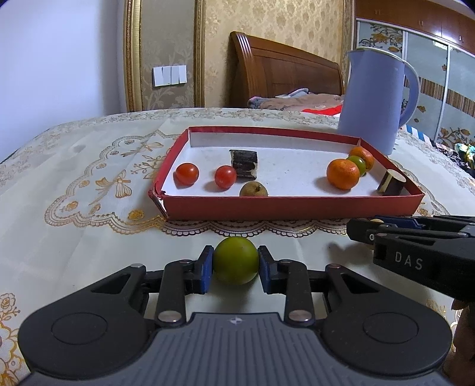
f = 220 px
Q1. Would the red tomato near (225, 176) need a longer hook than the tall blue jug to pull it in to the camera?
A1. no

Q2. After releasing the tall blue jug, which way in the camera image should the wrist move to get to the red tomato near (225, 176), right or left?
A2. left

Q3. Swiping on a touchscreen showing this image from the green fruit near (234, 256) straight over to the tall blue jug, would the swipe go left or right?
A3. right

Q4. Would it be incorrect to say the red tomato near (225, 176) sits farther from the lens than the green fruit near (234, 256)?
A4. no

